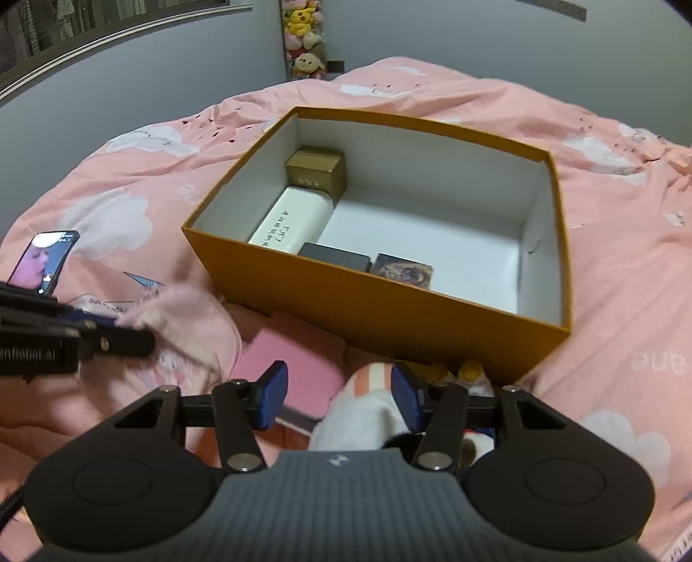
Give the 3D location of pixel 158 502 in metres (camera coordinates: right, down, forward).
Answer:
(-0.030, 0.035, 0.039)

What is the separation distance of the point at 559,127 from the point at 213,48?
1662 millimetres

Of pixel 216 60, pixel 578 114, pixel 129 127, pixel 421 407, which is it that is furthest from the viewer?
pixel 216 60

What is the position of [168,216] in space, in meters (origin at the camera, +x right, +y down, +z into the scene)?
(-0.171, -0.075, 0.283)

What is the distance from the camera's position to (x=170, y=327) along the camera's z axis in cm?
18.7

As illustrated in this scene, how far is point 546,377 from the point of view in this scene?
0.668 feet

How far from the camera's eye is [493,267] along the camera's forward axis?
330 millimetres

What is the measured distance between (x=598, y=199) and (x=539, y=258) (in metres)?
0.28

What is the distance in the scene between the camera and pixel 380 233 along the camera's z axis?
0.37m

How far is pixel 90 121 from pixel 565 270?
153.9cm

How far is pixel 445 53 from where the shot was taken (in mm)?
1483

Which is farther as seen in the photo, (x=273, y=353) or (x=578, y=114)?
(x=578, y=114)

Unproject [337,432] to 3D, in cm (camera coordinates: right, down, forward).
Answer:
(-0.2, 8.2, 17.5)

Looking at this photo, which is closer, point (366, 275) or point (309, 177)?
point (366, 275)

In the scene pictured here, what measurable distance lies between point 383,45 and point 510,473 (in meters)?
2.23

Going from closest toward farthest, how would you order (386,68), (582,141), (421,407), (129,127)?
(421,407)
(582,141)
(386,68)
(129,127)

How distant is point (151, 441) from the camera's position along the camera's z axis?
0.06 meters

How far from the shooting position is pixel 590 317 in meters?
0.21

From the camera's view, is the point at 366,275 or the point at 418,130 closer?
the point at 366,275

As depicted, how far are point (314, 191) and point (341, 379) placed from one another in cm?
22.9

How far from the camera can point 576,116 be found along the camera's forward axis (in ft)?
1.73

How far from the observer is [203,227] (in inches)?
10.50

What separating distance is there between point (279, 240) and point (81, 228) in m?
0.23
